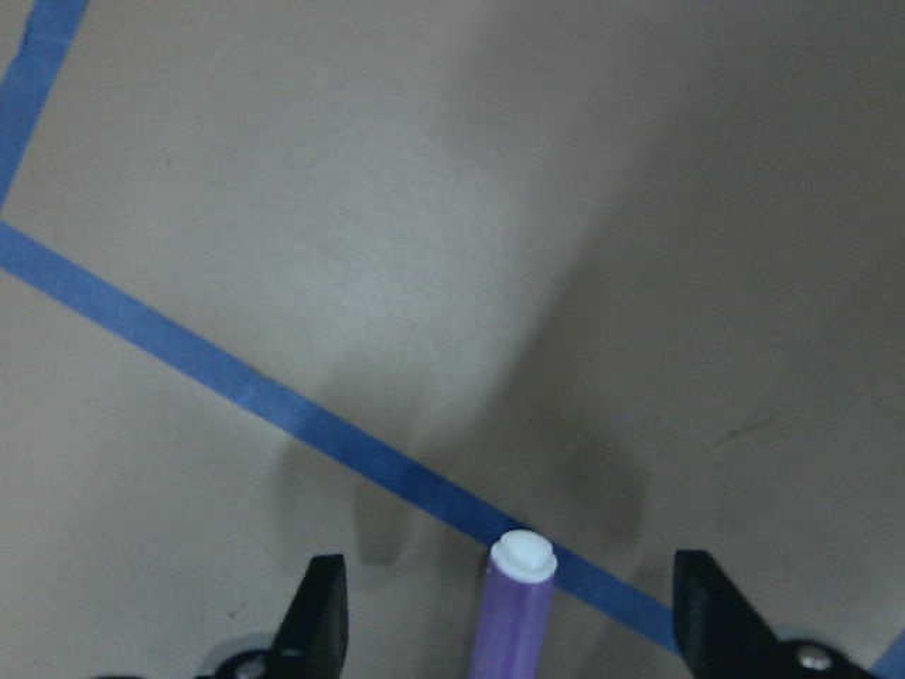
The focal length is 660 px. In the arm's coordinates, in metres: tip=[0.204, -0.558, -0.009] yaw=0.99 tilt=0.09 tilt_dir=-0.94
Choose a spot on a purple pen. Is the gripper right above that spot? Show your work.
Purple pen: pixel (516, 600)
Going straight down, the gripper lands at: (507, 577)
Gap right in the image ≈ 0.002 m
Gap up in the image ≈ 0.001 m
Image right, in the arm's axes = (cos(yaw), sin(yaw)) = (cos(0.99), sin(0.99)) = (0.549, 0.836)
Image up, in the arm's axes = (-sin(yaw), cos(yaw)) = (-0.836, 0.549)
Move = gap right × image right + gap up × image up = 0.002 × (0.549, 0.836) + 0.001 × (-0.836, 0.549) = (0.000, 0.002) m
New position = tip + move = (0.204, -0.558) + (0.000, 0.002) = (0.204, -0.556) m
Distance to move = √(0.000² + 0.002²) = 0.002 m
Lined up (within 0.02 m)? 0.002 < 0.02, so yes
